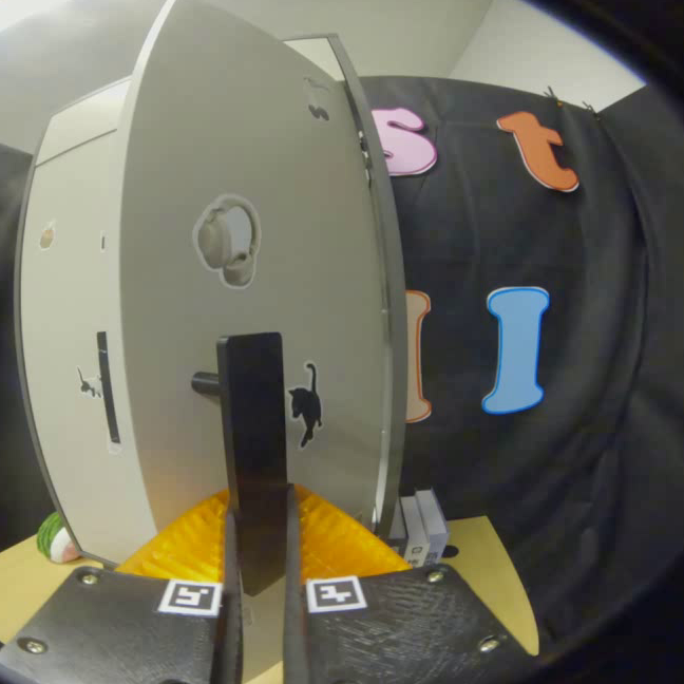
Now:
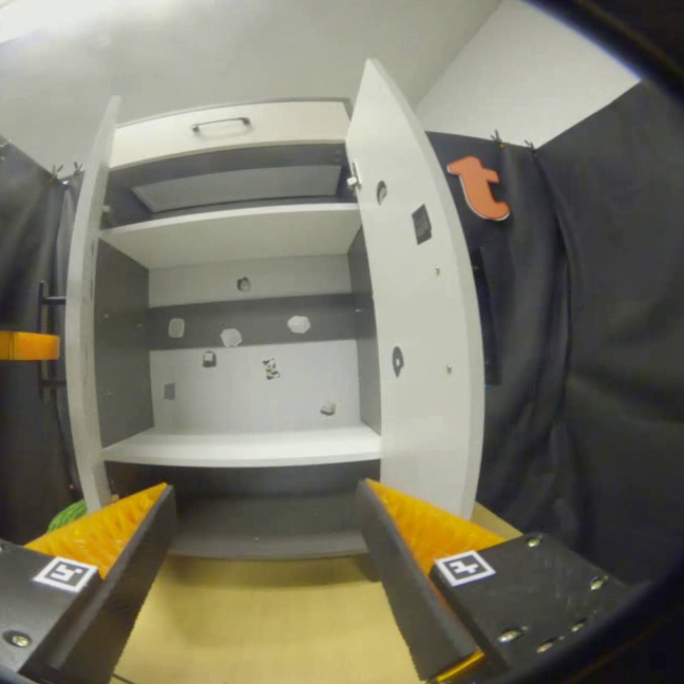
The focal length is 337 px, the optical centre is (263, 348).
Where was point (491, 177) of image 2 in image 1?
[553, 139]
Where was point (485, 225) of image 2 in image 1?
[547, 196]
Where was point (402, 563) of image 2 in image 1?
on the gripper
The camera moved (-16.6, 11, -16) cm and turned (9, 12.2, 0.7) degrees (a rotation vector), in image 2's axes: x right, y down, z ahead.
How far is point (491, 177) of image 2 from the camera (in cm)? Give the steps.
Same point in image 1: (553, 139)
Lens distortion: too large to triangulate
Depth by eye ≈ 84.8 cm
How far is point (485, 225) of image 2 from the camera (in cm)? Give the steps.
Same point in image 1: (547, 196)
Lens distortion: too large to triangulate
Depth by eye ≈ 85.4 cm
